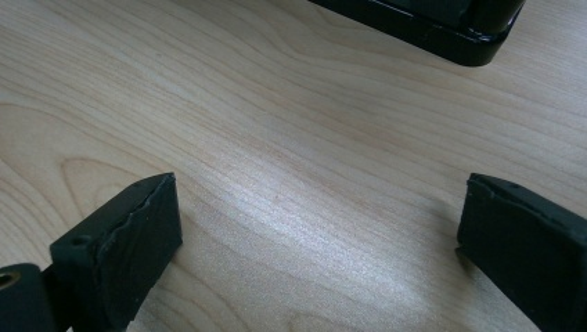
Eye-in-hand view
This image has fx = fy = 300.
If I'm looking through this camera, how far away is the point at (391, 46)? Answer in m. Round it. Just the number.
0.14

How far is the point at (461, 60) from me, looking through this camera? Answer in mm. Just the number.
130

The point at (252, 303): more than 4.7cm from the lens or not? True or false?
True

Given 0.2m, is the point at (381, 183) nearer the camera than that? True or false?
True

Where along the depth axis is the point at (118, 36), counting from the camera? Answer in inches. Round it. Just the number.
6

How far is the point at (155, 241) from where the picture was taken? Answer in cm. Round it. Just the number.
7

